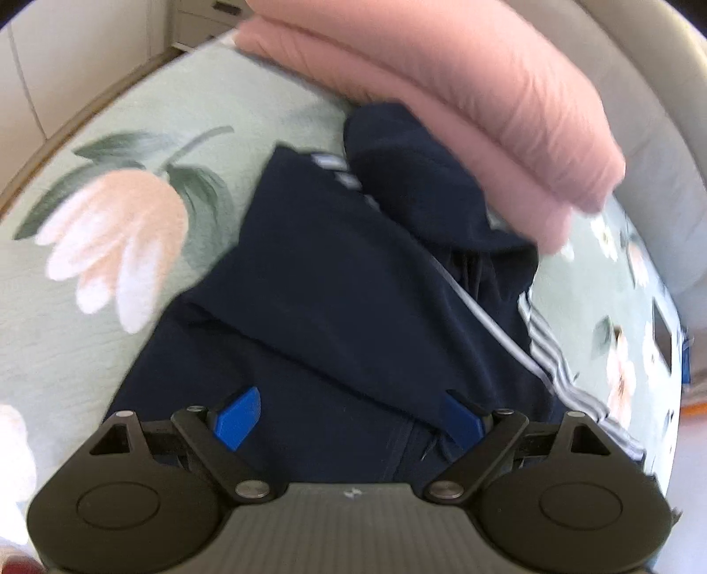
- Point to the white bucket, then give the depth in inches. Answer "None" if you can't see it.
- None
- Give me the direct distance from the navy hooded jacket near (344, 283) to the spot at pixel (485, 185). Answer "None" if you can't see it.
- Estimated: 10.2 in.
- How long would a straight line from the spot at pixel (565, 117) to the spot at pixel (359, 472) be?
- Just about 18.7 in.
- Locate the floral bed cover with one point. Answer "None" if you can't see it.
- (132, 132)
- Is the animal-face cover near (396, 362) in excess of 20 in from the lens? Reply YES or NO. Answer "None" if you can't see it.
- None
